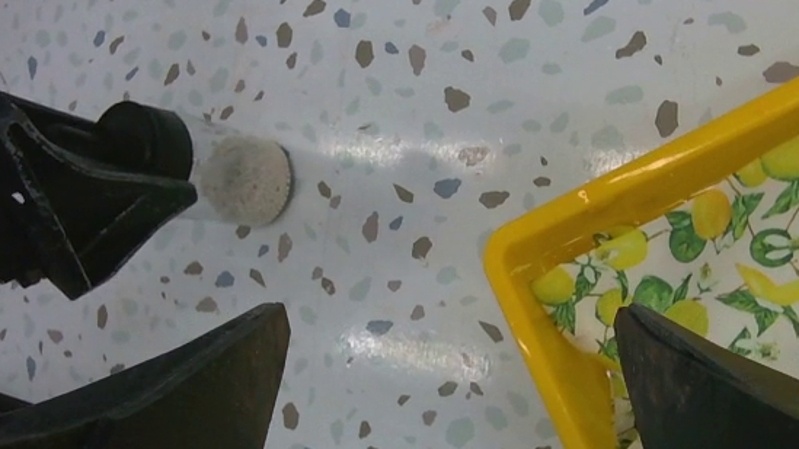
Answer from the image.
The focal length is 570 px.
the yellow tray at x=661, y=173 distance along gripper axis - 11 cm
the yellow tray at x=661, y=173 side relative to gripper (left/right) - Right
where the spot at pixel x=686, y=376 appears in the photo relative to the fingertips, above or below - Below
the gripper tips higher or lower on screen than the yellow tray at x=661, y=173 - Lower
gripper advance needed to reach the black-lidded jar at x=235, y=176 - 18 cm
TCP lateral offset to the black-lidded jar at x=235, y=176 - 14 cm left
